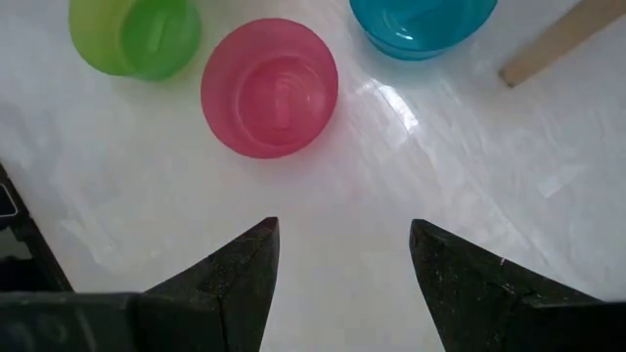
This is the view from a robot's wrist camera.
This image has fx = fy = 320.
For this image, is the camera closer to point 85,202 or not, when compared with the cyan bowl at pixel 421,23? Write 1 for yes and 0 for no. 0
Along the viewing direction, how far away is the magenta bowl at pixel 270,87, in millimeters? Maybe 319 millimeters.
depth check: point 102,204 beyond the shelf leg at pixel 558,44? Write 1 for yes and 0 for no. 1
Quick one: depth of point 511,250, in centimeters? Maybe 29.2 centimeters.
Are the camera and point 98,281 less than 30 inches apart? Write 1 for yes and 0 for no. 1
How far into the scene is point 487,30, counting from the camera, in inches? The depth is 11.8 inches.
